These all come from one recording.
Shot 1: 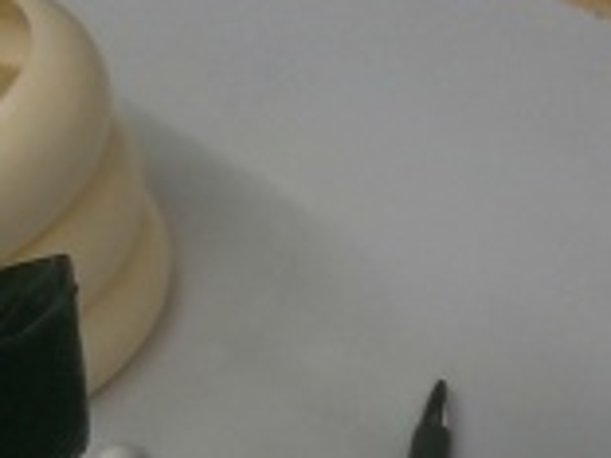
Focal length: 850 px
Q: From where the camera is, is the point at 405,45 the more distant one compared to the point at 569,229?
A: Yes.
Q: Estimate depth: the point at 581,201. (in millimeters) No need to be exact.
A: Around 288 mm.
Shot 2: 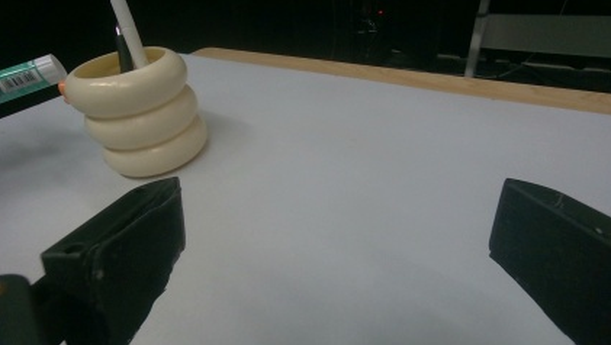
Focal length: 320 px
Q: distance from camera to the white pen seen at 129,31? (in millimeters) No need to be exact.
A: Around 292 mm.
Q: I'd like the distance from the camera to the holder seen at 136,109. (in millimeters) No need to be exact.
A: Around 259 mm.
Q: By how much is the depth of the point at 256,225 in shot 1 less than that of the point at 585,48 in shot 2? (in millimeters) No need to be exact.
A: 973 mm.
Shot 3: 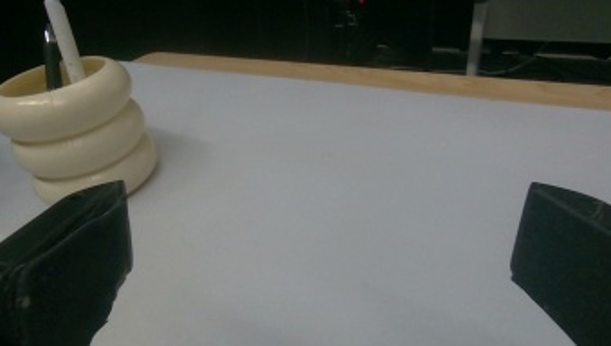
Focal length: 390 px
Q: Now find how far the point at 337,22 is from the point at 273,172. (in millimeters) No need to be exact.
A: Around 1629 mm.
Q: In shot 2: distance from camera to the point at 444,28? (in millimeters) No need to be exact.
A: Around 1570 mm.
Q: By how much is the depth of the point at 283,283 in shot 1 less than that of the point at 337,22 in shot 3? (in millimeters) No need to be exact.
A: 1510 mm.
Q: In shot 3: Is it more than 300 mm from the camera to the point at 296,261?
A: No.
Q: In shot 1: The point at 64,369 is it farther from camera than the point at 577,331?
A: No.
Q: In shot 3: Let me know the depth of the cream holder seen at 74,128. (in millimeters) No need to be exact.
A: Around 265 mm.
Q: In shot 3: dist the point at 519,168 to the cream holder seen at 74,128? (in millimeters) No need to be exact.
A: Around 320 mm.
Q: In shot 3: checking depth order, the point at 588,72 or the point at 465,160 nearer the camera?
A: The point at 465,160.
